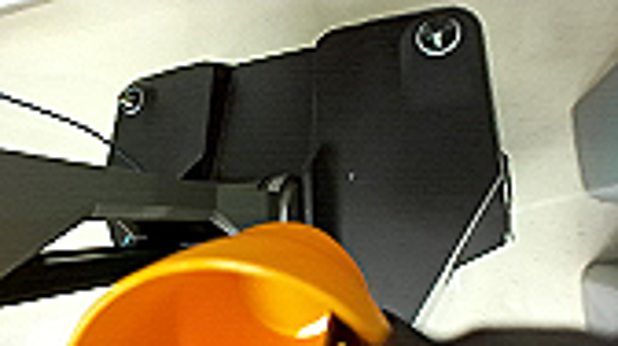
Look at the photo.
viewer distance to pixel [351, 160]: 44.4cm
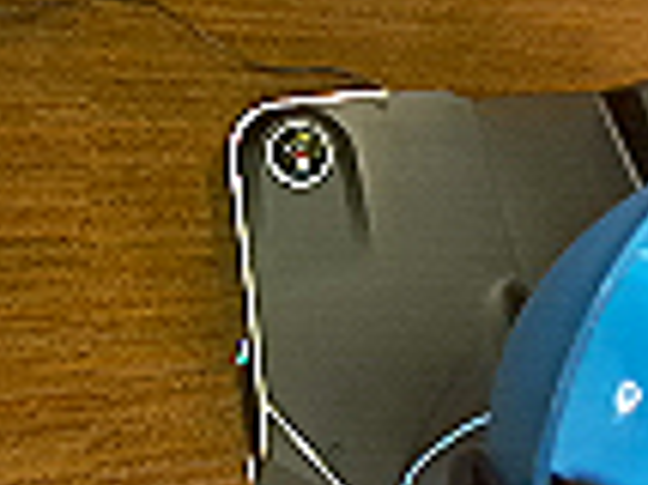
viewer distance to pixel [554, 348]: 11.3cm
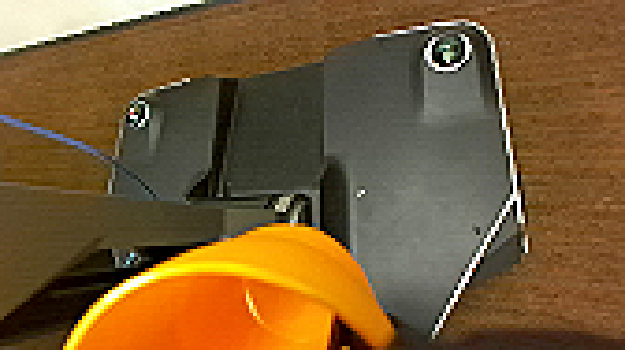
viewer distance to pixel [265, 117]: 58.1cm
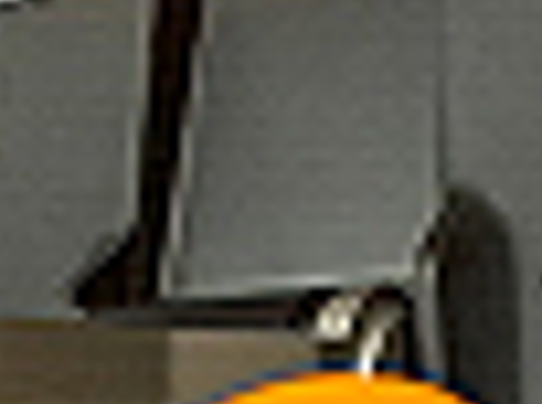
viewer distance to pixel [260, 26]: 61.5cm
